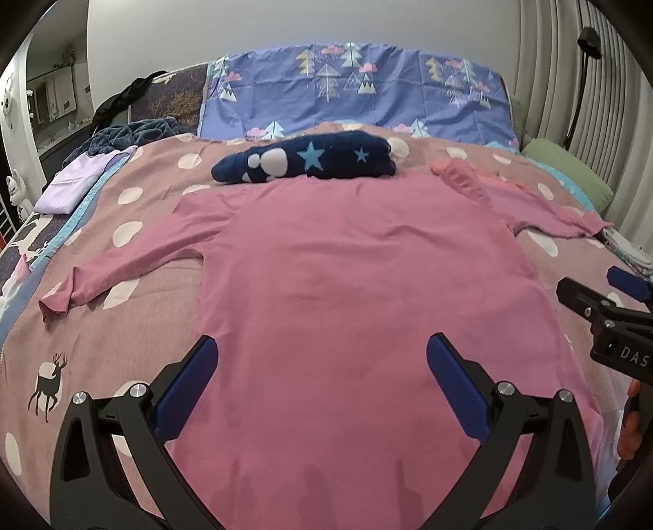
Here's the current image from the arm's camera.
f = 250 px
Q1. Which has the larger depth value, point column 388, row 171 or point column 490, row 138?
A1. point column 490, row 138

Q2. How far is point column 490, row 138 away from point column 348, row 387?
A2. roughly 119.6 cm

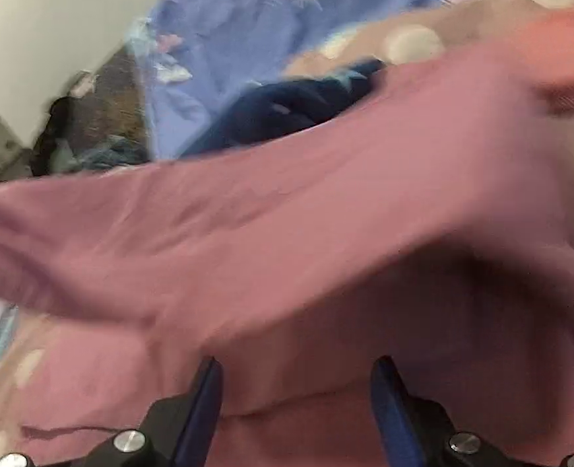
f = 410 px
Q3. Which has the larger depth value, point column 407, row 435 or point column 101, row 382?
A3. point column 101, row 382

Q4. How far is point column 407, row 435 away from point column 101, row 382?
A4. roughly 23.3 cm

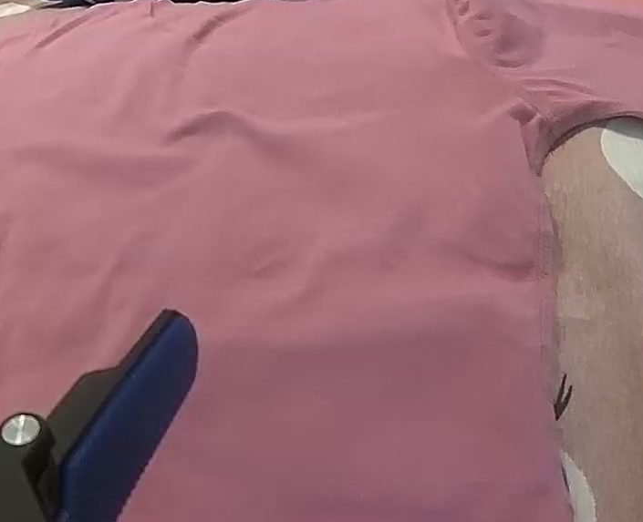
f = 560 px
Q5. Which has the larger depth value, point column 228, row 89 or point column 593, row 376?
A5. point column 228, row 89

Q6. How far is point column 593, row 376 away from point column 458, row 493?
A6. roughly 6.6 cm

